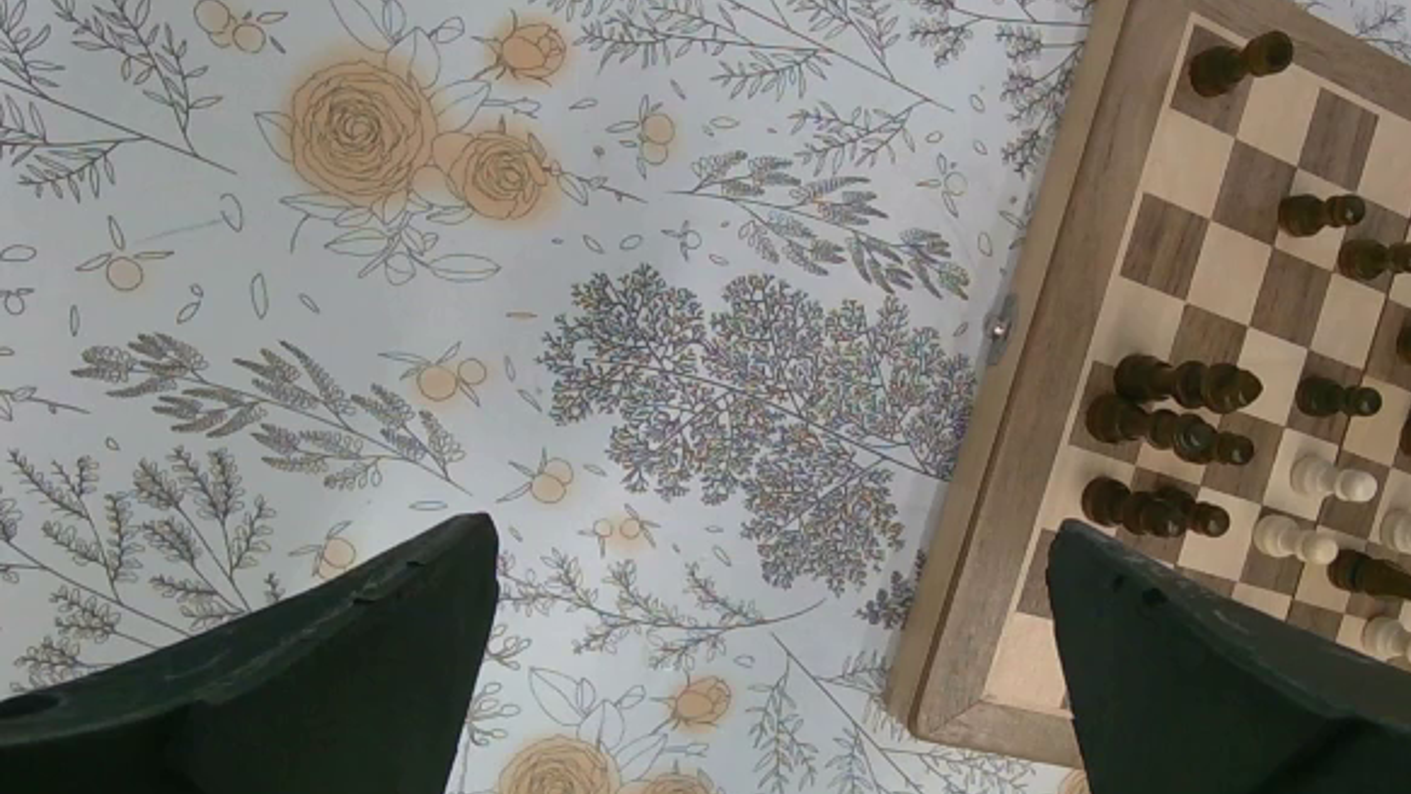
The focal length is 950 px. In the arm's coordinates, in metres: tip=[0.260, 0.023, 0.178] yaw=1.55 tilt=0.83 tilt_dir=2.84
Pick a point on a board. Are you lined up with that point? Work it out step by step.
Board: at (1158, 252)
Going straight down, the gripper lands at: (621, 432)
Error right in the image ≈ 0.185 m
Error up in the image ≈ 0.064 m
Image right, in the arm's axes = (cos(yaw), sin(yaw)) = (cos(1.55), sin(1.55)) = (0.021, 1.000)
Image up, in the arm's axes = (-sin(yaw), cos(yaw)) = (-1.000, 0.021)
Move = error right · image right + error up · image up = 0.185 · (0.021, 1.000) + 0.064 · (-1.000, 0.021) = (-0.060, 0.186) m
Target = tip + move = (0.260, 0.023) + (-0.060, 0.186) = (0.200, 0.209) m
Distance to move = √((-0.060)² + 0.186²) = 0.195 m
Lined up (within 0.02 m)? 0.195 ≥ 0.02, so no
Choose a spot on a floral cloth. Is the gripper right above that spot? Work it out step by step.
Floral cloth: at (562, 180)
Going straight down, the gripper lands at: (621, 432)
Error right in the image ≈ -0.020 m
Error up in the image ≈ 0.081 m
Image right, in the arm's axes = (cos(yaw), sin(yaw)) = (cos(1.55), sin(1.55)) = (0.021, 1.000)
Image up, in the arm's axes = (-sin(yaw), cos(yaw)) = (-1.000, 0.021)
Move = error right · image right + error up · image up = -0.020 · (0.021, 1.000) + 0.081 · (-1.000, 0.021) = (-0.081, -0.018) m
Target = tip + move = (0.260, 0.023) + (-0.081, -0.018) = (0.179, 0.005) m
Distance to move = √((-0.081)² + (-0.018)²) = 0.083 m
Lined up (within 0.02 m)? 0.083 ≥ 0.02, so no
